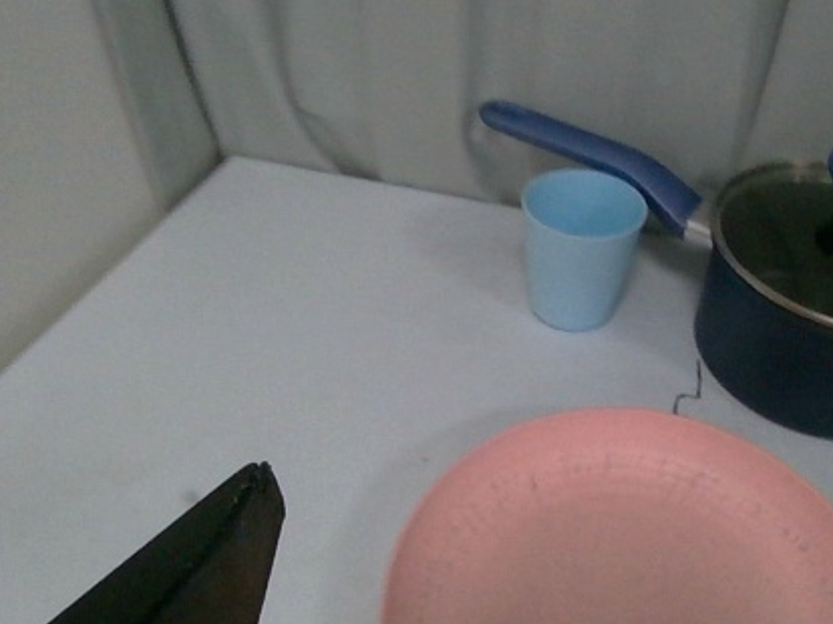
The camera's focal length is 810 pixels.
To line up with the pink plate at <626, 594>, should the gripper head left or head right?

Right

Would a 110 millimetres advance along the gripper axis move the fingertips beyond the level of the pink plate at <626, 594>?

No

